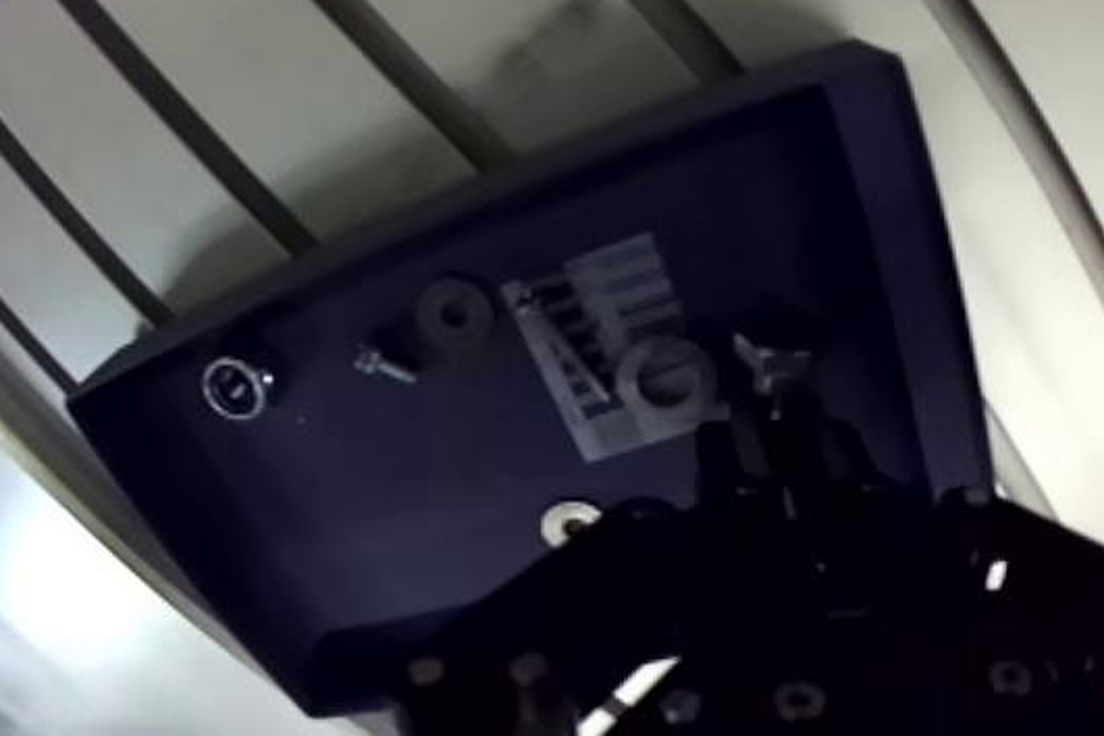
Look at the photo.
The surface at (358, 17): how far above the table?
0mm.
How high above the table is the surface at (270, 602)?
17mm.
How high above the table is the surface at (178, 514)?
25mm.
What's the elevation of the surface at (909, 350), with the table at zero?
27mm.
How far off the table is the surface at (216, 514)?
16mm.
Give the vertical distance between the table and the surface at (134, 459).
27mm.
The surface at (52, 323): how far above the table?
0mm.
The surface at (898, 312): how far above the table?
28mm.
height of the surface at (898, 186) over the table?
29mm.
